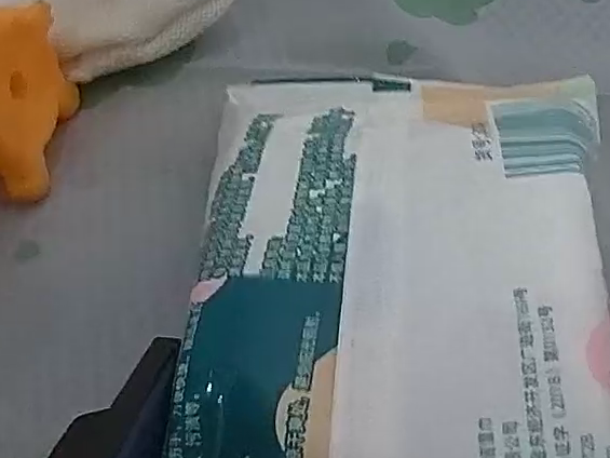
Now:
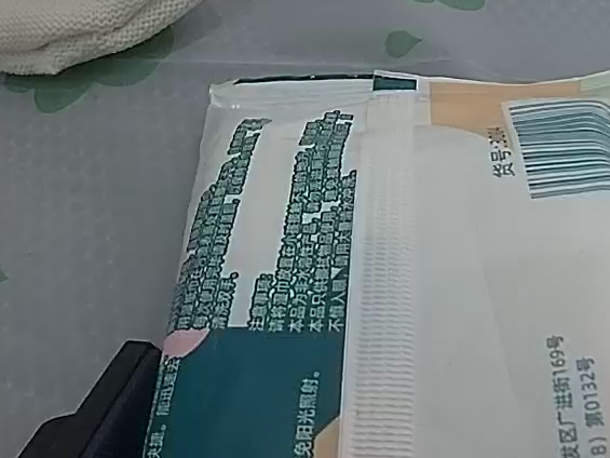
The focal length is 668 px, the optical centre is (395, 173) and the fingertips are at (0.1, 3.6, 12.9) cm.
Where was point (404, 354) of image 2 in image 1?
[393, 301]
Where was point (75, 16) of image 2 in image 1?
[108, 29]
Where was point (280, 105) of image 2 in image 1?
[290, 103]
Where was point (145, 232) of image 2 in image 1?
[169, 209]
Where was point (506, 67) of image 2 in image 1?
[493, 73]
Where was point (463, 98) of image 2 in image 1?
[451, 98]
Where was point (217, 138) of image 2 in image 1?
[234, 129]
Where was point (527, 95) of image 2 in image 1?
[508, 96]
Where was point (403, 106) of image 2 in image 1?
[399, 104]
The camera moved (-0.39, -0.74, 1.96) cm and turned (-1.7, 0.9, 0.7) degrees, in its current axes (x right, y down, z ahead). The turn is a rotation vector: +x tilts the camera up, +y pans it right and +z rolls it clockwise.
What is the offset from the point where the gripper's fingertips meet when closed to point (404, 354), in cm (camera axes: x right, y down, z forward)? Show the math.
Match in image 1: (393, 301)
Lens distortion: small
Without the rotation = (393, 301) rotated by (1.7, -0.9, -0.7) degrees = (384, 281)
Parallax in y = 281 - 354 = -73 px
Pixels from centre = 281 - 173 = 108 px
Depth = (focal length · move down - pixels from centre · move ahead) / parallax = (668 · (-0.74) - 108 · 1.96) / (-73) = (-494.32 - 211.68) / (-73) = -706 / (-73) = 9.7 cm
Right of the camera = (x - centre x) · depth / focal length = (404 - 395) · 9.7 / 668 = 0.1 cm
Down from the camera = (y - centre y) · depth / focal length = (354 - 173) · 9.7 / 668 = 2.6 cm
From the fingertips = (right, down, depth) - fingertips = (0.1, 2.6, 9.7) - (0.1, 3.6, 12.9) = (0.0, -1.0, -3.2) cm
Between the fingers? maybe
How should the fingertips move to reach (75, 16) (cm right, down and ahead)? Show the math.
Match in image 1: (108, 29)
Lens distortion: too large to triangulate
Depth by eye ≈ 15.5 cm
Right of the camera ≈ -8.3 cm
Down from the camera ≈ -4.1 cm
From the fingertips = (right, down, depth) - fingertips = (-8.3, -4.1, 15.5) - (0.1, 3.6, 12.9) = (-8.4, -7.7, 2.6) cm
Between the fingers? no
